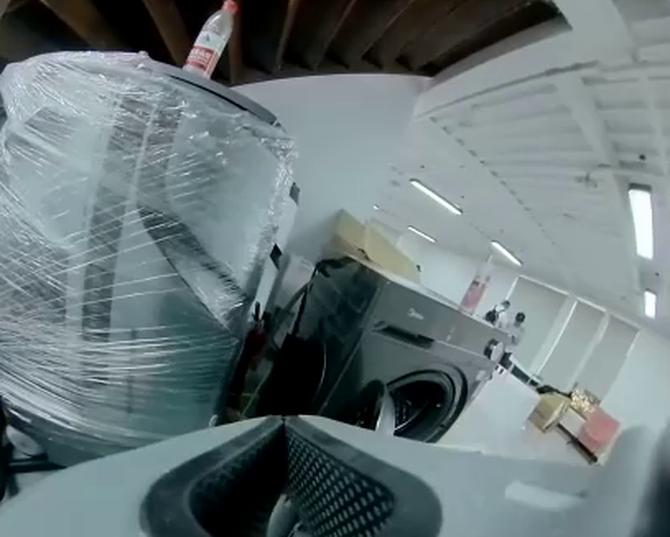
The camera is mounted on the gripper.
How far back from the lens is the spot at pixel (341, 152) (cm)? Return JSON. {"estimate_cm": 184.7}
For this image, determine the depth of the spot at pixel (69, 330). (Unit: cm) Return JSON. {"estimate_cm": 28.8}
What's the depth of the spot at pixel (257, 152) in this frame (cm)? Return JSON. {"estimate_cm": 42.1}
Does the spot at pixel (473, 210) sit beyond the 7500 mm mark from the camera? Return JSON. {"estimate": false}
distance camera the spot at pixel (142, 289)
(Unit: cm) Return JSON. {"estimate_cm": 34.9}
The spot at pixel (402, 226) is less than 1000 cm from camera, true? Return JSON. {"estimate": true}
